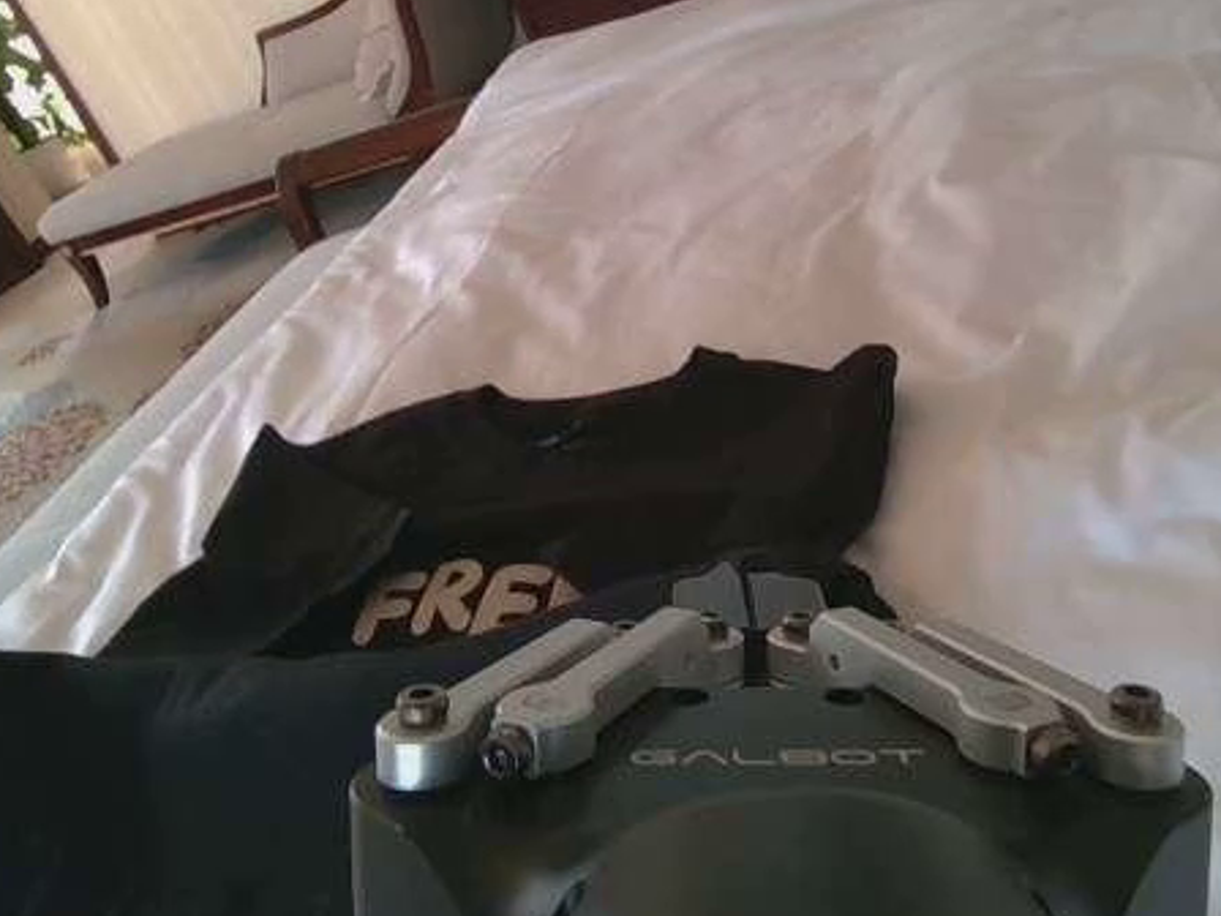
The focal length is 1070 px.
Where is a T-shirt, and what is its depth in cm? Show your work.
Pixel: (478, 508)
Endpoints: (200, 559), (888, 443)
Apparent size = √((888 - 200)² + (559 - 443)²) = 698 px
Actual size ≈ 40.8 cm
Depth = focal length × actual size / apparent size = 1070 × 40.8 / 698 = 62.5 cm
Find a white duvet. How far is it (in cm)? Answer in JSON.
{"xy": [1195, 205], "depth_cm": 66.0}
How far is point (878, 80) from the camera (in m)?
1.042
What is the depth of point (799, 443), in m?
0.559
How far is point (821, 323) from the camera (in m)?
0.707
